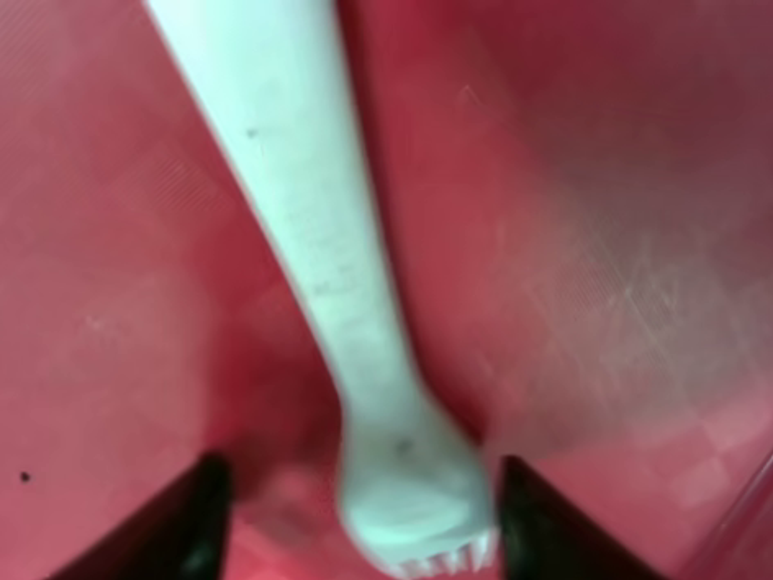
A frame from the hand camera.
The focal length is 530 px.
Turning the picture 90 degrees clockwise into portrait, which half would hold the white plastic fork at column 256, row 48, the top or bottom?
Top.
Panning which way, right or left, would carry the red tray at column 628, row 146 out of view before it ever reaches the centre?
Left.
